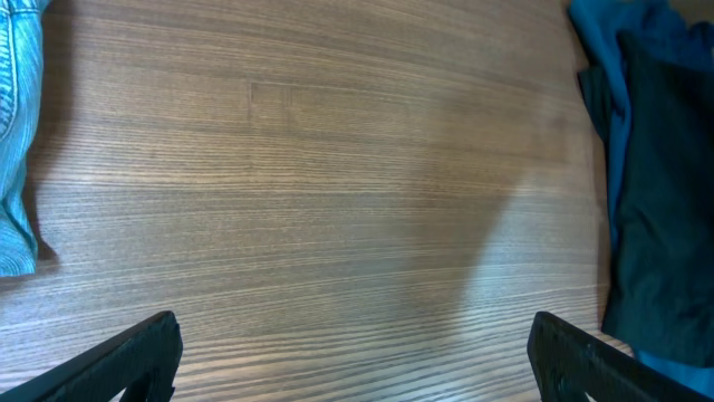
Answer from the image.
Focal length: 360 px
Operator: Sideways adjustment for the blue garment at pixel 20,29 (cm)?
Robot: Left by 22.0 cm.
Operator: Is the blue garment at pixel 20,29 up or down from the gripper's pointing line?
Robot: Up.
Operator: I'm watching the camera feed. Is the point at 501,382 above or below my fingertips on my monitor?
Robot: Below.
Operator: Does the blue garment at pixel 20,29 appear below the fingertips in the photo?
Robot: No.
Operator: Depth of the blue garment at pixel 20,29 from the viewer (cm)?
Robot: 23.5 cm.
